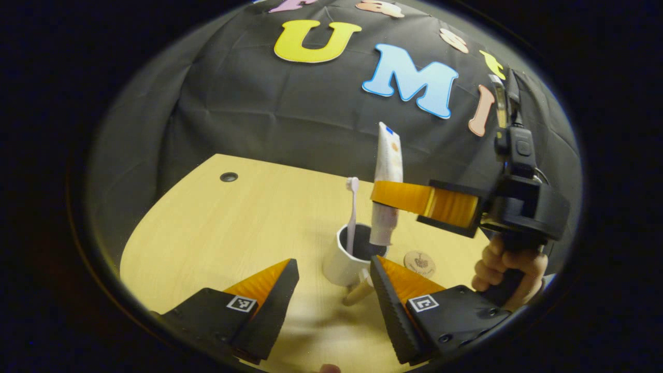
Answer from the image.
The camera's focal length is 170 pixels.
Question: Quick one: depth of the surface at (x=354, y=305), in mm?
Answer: I'd estimate 235mm.

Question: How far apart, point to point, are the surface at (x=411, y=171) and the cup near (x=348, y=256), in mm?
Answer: I'd say 634mm.

